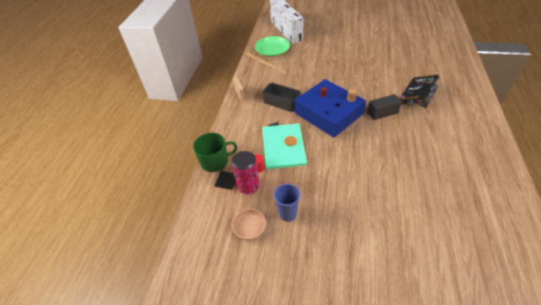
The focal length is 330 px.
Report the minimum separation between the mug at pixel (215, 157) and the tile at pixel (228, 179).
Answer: about 0.9 centimeters
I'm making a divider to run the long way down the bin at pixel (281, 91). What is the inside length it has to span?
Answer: about 12.3 centimeters
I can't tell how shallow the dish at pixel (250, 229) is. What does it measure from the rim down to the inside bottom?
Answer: about 1.5 centimeters
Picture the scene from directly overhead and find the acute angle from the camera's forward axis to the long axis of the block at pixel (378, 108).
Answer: about 76°
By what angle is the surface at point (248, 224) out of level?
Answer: about 0°
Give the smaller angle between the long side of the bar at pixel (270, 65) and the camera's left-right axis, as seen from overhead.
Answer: about 44°
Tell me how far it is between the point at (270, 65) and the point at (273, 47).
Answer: about 14.1 centimeters
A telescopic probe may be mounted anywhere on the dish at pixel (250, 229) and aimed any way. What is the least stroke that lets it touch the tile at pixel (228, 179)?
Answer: about 9.0 centimeters
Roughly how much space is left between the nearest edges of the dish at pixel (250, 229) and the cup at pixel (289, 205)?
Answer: about 3.9 centimeters
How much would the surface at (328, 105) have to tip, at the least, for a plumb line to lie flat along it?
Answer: about 90°
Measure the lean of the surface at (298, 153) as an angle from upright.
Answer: about 90°
